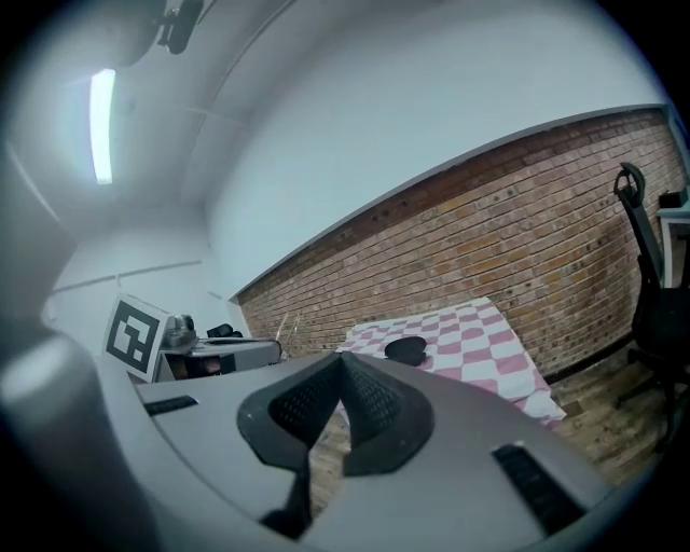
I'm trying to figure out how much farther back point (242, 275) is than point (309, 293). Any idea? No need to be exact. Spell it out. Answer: thirty-six centimetres
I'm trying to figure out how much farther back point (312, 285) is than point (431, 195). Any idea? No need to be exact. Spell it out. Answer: fifty-five centimetres
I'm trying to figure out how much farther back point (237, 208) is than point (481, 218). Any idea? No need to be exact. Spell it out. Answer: eighty-eight centimetres
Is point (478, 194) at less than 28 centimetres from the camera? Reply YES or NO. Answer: NO
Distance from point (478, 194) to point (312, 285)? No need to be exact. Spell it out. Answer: one hundred twenty-four centimetres
